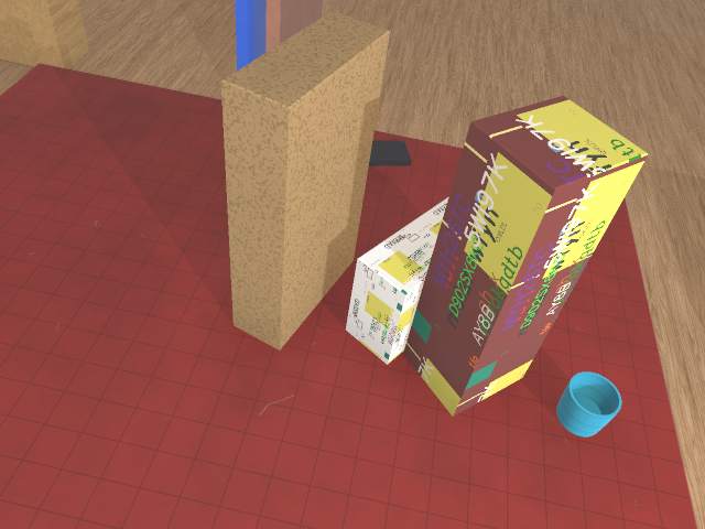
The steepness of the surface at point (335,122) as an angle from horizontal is 90°.
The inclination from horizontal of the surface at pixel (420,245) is 0°.
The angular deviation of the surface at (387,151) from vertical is 90°.
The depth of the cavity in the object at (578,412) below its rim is 2.3 cm.
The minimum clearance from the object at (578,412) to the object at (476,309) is 2.7 cm.
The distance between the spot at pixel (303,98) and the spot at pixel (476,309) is 14.8 cm.
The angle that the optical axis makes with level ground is 46°.
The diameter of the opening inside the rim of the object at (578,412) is 3.1 cm.
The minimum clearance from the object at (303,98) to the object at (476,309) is 7.4 cm.
